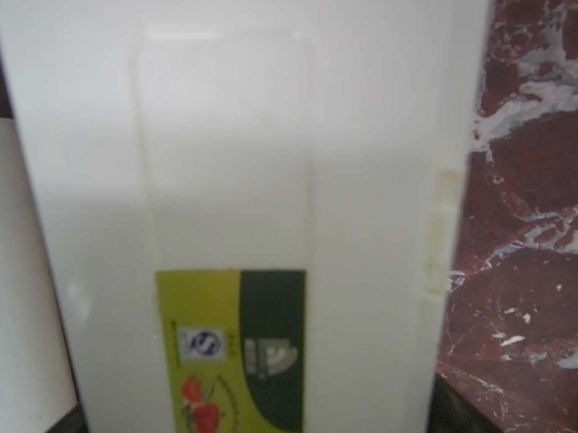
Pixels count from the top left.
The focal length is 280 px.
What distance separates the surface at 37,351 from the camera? It's 14.0 cm away.
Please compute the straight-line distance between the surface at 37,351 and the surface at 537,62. My estimate is 27.9 cm.
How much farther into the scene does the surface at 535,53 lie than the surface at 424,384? My estimate is 7.0 cm.
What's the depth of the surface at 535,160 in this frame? Roughly 14.6 cm from the viewpoint.
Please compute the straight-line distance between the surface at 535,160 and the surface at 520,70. ~4.1 cm
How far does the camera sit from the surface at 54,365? Depth: 14.9 cm.
